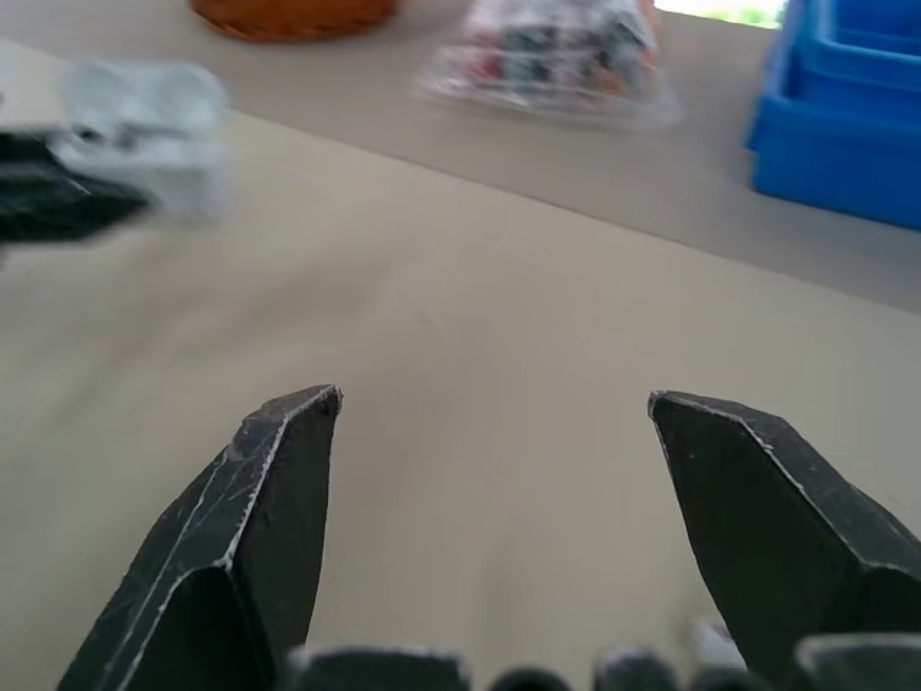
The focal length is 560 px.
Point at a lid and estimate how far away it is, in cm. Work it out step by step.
Position in the image: (164, 97)
Edges: (63, 93), (226, 101)
Span in the image = √((226 − 63)² + (101 − 93)²) = 163 px
Real span ≈ 5.3 cm
Depth = focal length × real span ÷ span in the image = 560 × 5.3 ÷ 163 = 18.2 cm
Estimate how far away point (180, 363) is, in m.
0.246
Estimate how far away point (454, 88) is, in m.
0.411
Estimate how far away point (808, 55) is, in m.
0.304
